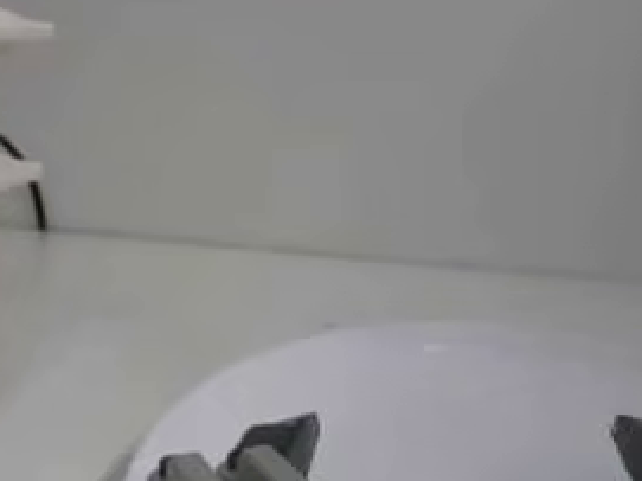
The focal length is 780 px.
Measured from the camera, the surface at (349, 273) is 63.0 cm away.
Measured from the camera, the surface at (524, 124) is 61.4 cm away.
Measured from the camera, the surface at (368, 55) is 61.8 cm away.
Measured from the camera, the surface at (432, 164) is 63.6 cm away.
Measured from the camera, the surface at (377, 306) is 56.3 cm away.
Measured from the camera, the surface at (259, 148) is 65.4 cm away.
